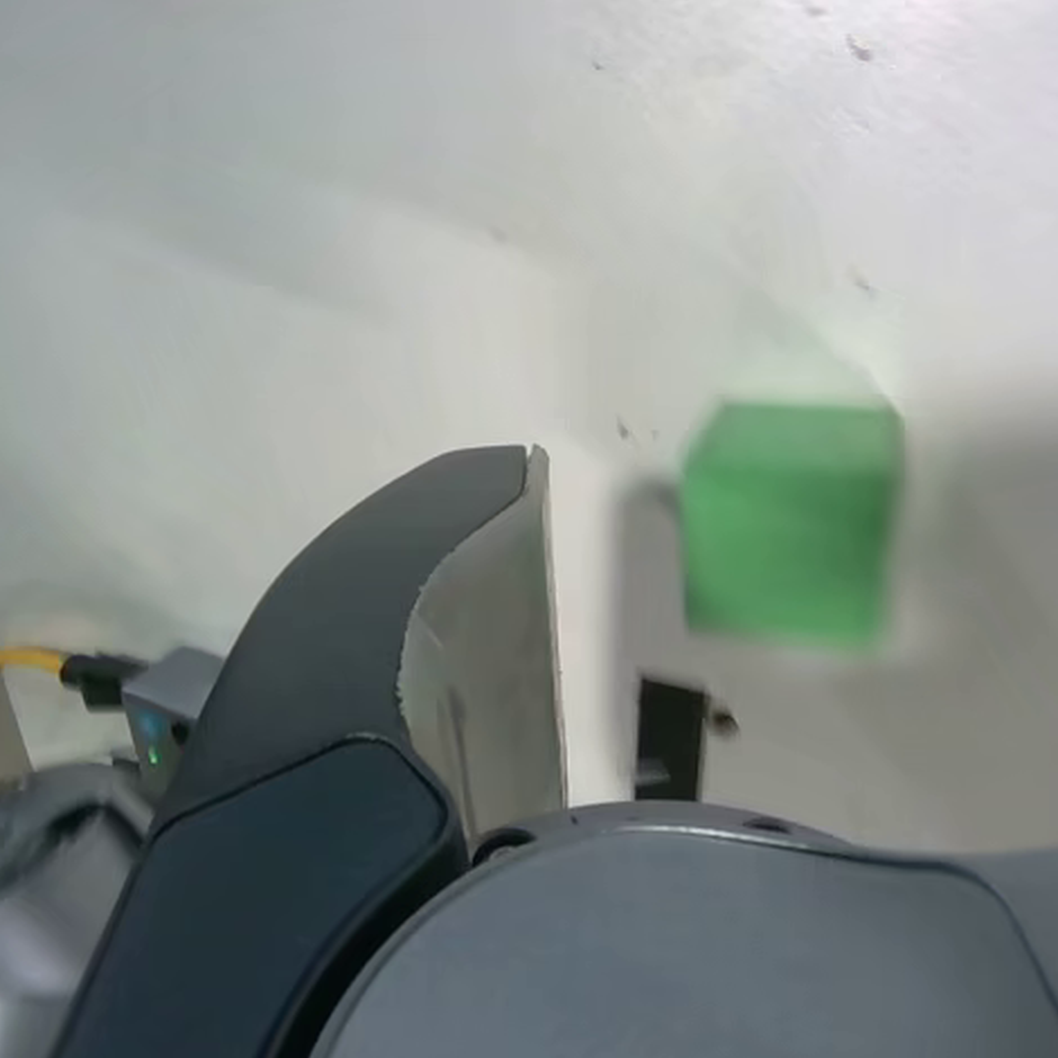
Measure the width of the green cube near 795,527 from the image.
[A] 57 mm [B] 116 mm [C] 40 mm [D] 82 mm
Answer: C
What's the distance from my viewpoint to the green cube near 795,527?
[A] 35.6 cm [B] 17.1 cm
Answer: B
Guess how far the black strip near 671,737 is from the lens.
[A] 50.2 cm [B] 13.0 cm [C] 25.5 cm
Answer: C
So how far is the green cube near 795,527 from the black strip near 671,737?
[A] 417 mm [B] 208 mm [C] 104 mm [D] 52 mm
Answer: C
